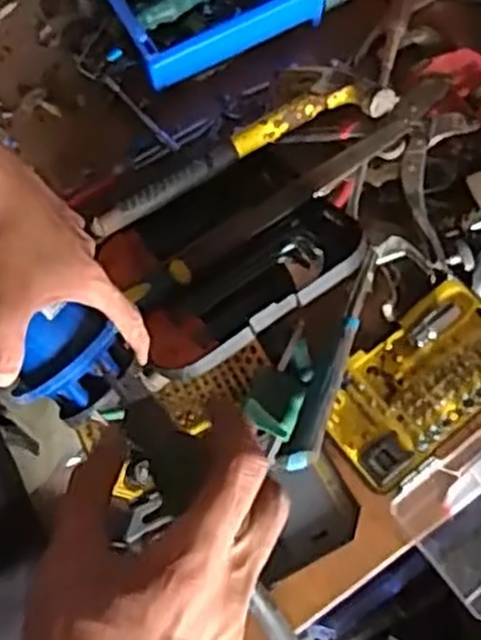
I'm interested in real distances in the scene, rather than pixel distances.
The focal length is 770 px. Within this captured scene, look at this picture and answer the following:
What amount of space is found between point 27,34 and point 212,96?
0.24 m

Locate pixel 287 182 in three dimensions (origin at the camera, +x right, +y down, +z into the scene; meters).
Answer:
(0.045, -0.134, 0.741)

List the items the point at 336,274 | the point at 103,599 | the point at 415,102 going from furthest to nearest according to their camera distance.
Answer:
the point at 415,102, the point at 336,274, the point at 103,599

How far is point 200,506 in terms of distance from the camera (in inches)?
12.34

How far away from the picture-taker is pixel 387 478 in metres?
0.66

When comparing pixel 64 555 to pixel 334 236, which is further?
pixel 334 236

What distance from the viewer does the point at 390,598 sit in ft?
3.29

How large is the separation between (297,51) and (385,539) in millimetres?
522

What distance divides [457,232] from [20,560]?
1.583ft

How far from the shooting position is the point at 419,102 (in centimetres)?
78.2

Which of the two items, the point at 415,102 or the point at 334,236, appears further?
the point at 415,102

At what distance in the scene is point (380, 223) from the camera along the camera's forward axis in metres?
0.74

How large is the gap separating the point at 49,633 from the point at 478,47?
72.3 centimetres

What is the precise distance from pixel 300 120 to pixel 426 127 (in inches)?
4.85

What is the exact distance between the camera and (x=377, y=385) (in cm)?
69.7

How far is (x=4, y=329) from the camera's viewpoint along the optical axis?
0.45 meters

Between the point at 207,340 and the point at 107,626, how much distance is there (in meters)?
0.37

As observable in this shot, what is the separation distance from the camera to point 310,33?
0.85 metres

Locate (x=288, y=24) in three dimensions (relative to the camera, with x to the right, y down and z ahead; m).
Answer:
(0.052, -0.320, 0.812)

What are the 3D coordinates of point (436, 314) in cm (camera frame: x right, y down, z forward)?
(17.7, -0.7, 71.5)

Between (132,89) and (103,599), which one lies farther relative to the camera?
(132,89)

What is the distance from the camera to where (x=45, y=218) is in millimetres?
442

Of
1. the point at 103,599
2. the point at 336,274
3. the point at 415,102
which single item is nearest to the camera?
the point at 103,599
